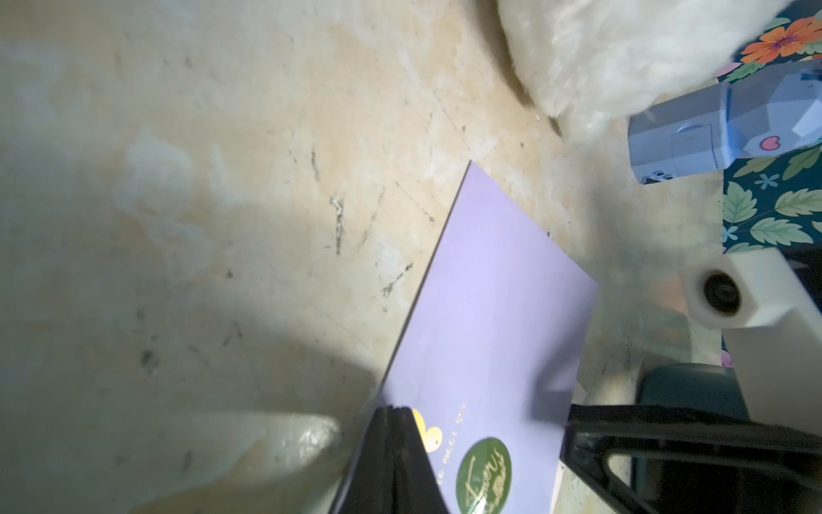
The lilac envelope at (489, 312): how do the jaws need to move on all three axes to get there, in centimeters? -> It's 4.2 cm to the right, 0.9 cm up and 4.3 cm forward.
The light-blue toy at (694, 138): how do the jaws need to move on all three axes to get there, in centimeters? -> It's 22.3 cm to the right, 6.6 cm up and 16.7 cm forward.
The green round seal at (483, 476): how do the jaws need to move on all three axes to get there, in centimeters? -> It's 3.8 cm to the right, 4.8 cm down and 0.9 cm forward.
